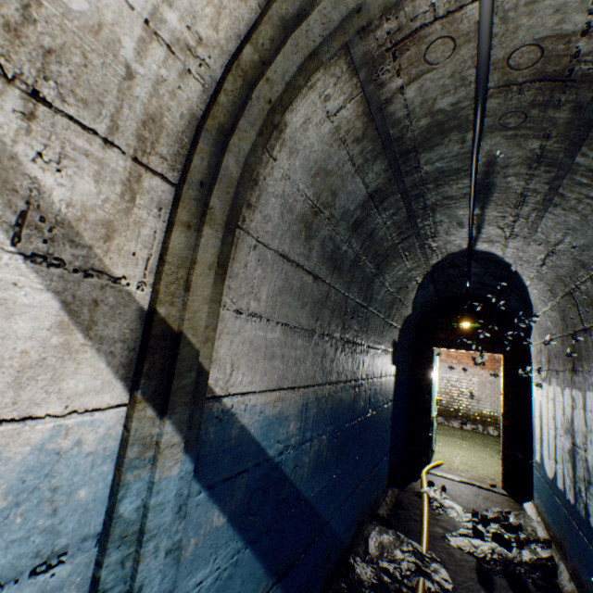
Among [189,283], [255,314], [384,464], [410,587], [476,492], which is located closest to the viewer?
[189,283]

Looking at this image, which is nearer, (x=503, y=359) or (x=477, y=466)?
(x=503, y=359)

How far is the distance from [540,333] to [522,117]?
3309 mm

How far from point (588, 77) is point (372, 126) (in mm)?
828

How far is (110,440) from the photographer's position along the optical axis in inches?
31.3

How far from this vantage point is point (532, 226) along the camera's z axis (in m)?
2.28

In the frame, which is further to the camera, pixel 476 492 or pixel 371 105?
pixel 476 492

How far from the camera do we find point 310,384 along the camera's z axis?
1.84 metres

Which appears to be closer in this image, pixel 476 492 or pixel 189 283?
pixel 189 283

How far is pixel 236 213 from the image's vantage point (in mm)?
1119

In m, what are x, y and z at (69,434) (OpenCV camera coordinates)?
(-0.54, 0.33, 0.71)

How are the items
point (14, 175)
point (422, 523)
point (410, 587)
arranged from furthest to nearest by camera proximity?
point (422, 523) → point (410, 587) → point (14, 175)

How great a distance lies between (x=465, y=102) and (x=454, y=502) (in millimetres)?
4634

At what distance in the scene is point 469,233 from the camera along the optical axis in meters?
2.56

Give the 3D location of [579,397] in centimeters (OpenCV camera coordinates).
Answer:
(244, 88, 256)

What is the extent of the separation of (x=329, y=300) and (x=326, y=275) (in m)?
0.19

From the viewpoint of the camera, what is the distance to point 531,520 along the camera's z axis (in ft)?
11.9

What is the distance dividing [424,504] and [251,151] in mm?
4521

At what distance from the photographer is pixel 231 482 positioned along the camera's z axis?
3.99ft

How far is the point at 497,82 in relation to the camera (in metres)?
1.31

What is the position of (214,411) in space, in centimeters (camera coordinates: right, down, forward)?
(-31, 44, 112)

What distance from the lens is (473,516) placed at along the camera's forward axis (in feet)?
11.9

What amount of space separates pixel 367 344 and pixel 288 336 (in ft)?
5.01
